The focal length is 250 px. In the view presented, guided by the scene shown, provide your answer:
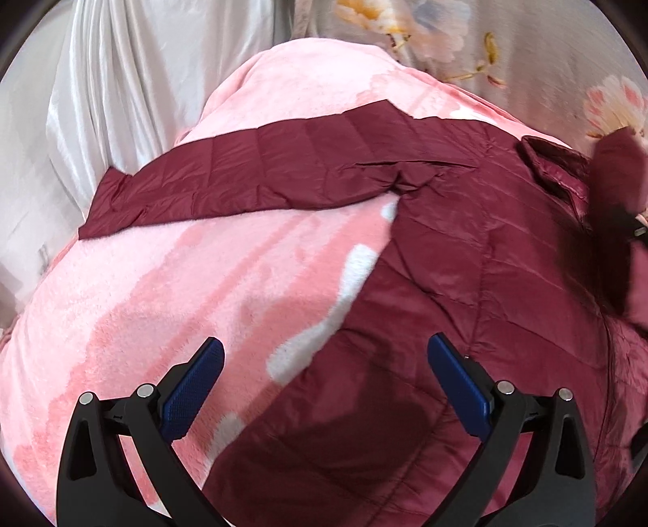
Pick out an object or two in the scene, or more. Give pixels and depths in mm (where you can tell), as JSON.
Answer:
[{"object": "lifted sleeve", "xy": [616, 170]}, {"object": "grey floral bedspread", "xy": [547, 53]}, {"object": "dark red quilted jacket", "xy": [466, 251], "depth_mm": 160}, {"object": "pink fleece blanket", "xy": [162, 284], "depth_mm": 165}]

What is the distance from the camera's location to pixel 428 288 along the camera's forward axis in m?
0.145

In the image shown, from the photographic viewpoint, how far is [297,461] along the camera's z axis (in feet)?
0.287

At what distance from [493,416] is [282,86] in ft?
1.392

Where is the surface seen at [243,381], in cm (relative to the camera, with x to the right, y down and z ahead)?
(-4.7, 6.8, 12.6)

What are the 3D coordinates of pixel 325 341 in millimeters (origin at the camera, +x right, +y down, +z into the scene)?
(0, 46, 141)

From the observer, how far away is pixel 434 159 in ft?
0.741

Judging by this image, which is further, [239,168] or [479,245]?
[239,168]

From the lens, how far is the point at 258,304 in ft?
0.511

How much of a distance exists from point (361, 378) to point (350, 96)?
0.351 m

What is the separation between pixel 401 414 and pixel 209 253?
0.172 meters

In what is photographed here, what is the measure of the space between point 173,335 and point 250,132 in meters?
0.255

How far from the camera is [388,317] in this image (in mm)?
133

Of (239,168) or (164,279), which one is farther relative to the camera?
(239,168)

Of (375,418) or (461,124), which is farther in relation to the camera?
(461,124)

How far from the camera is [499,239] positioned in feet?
0.555

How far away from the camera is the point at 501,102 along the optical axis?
0.340 metres

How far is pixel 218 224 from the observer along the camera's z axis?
7.90 inches
